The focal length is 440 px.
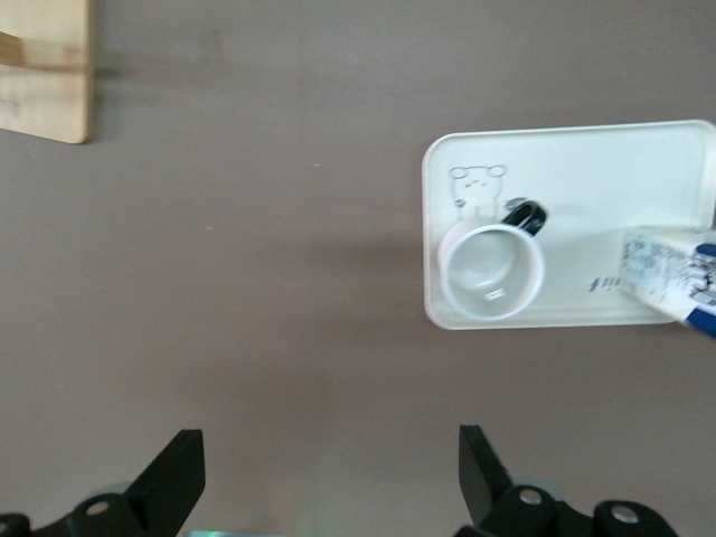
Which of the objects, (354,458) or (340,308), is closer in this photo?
(340,308)

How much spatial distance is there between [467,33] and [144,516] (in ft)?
1.548

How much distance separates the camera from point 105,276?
0.524 m

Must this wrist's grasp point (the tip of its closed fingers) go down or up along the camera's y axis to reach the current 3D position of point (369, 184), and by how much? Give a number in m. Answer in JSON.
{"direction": "up", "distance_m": 0.161}

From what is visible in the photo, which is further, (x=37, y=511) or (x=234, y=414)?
(x=37, y=511)

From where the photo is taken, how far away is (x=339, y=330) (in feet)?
1.724

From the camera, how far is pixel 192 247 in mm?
508

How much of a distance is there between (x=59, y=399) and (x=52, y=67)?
16.23 inches

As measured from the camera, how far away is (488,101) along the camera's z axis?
1.471 feet

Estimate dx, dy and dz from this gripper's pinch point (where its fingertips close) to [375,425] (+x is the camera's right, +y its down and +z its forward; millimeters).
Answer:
(28, 134, 394)

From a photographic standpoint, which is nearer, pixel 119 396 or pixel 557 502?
pixel 557 502

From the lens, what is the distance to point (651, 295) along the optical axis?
1.421 feet

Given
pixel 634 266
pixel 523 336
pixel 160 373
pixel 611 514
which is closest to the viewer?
pixel 611 514

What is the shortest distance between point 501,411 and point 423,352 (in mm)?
127

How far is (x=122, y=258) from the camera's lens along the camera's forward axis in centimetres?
51.7

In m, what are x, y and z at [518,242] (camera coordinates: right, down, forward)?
(0.164, -0.033, 0.453)

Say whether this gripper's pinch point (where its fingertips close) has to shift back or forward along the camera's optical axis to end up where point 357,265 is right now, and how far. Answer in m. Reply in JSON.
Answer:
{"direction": "forward", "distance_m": 0.339}

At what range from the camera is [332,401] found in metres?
0.552

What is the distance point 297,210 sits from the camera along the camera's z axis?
0.490 meters

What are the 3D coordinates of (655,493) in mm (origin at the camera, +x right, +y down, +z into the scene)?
(384, 288, 562)

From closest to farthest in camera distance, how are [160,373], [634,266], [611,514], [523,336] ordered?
[611,514] → [634,266] → [523,336] → [160,373]

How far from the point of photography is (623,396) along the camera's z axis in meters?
0.528

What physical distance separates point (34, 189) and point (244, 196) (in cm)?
24.9

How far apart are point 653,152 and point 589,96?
92mm

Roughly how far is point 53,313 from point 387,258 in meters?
0.426

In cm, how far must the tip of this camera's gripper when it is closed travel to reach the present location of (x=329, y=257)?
34.9

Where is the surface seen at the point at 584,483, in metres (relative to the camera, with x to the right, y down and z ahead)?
(0.292, 0.276, 0.563)
